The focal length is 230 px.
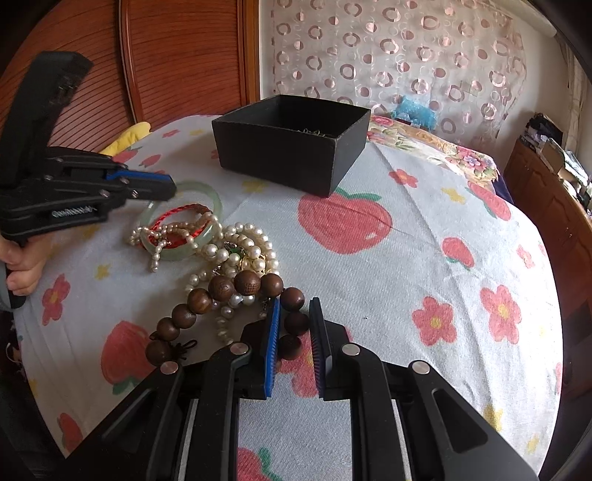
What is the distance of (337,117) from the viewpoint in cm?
23.8

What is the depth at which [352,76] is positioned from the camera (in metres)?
1.49

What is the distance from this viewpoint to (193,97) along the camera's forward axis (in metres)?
0.82

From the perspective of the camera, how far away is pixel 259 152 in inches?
7.41

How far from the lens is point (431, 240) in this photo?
16.4cm

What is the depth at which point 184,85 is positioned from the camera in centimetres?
74.0

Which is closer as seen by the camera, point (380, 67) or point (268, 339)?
point (268, 339)

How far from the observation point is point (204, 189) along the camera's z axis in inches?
8.03

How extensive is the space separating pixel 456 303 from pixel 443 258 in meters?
0.04

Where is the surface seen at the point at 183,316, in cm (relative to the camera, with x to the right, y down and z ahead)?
(-5.8, 3.4, 10.4)

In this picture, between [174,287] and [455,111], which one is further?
[455,111]

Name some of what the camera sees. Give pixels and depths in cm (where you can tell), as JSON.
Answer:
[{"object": "bed sheet", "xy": [426, 241], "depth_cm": 16.4}, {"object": "wooden headboard", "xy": [185, 56]}, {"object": "brown wooden bead bracelet", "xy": [222, 287]}, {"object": "bangle", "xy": [213, 196]}]

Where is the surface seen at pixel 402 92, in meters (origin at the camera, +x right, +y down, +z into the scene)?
(0.898, -1.312, 1.410)

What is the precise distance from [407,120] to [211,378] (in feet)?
6.53

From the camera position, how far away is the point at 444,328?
0.12 meters

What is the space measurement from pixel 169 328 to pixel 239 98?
1393mm

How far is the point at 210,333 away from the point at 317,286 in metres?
0.07

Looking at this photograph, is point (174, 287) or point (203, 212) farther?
point (203, 212)
